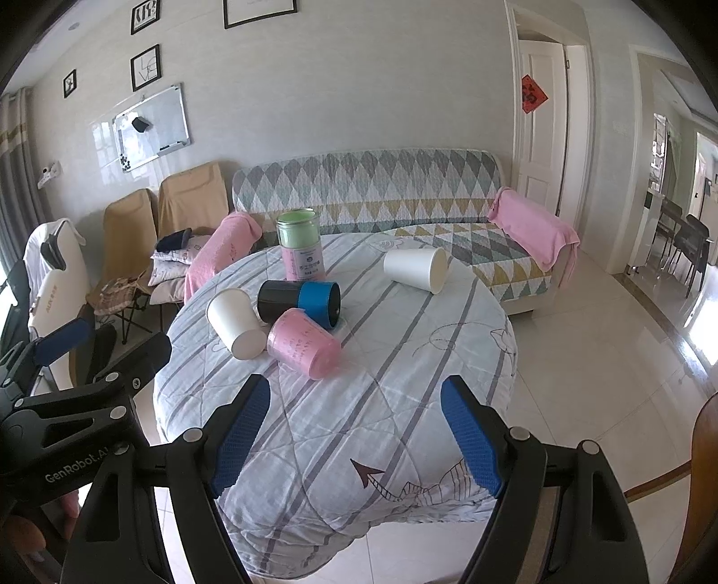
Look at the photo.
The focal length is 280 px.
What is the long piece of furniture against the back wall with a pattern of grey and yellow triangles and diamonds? A sofa
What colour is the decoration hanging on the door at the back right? The decoration on the door is red.
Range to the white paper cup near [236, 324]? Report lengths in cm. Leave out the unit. 33
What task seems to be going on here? A gripper seems to be about to pick up or arrange the cups and containers on the table.
